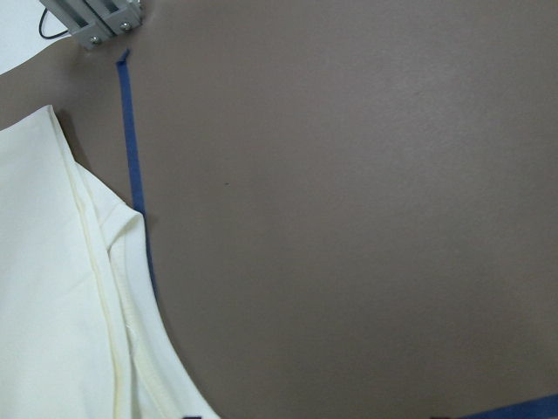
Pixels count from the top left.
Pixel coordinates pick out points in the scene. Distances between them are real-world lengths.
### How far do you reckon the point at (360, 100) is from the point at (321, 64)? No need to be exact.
I'd say 4 cm.

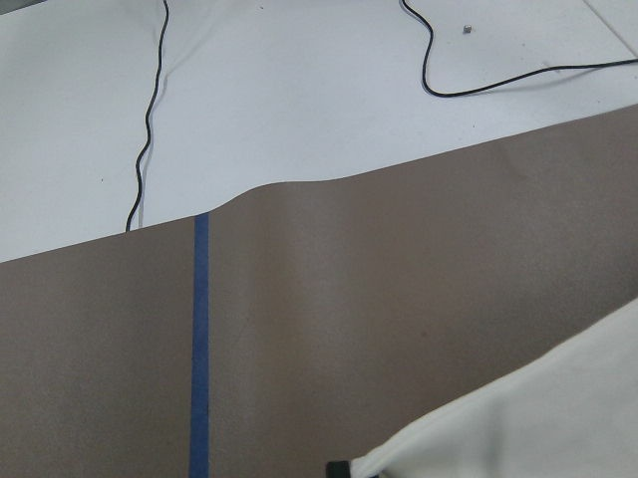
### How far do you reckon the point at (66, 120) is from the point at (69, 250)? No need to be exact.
I'd say 36 cm.

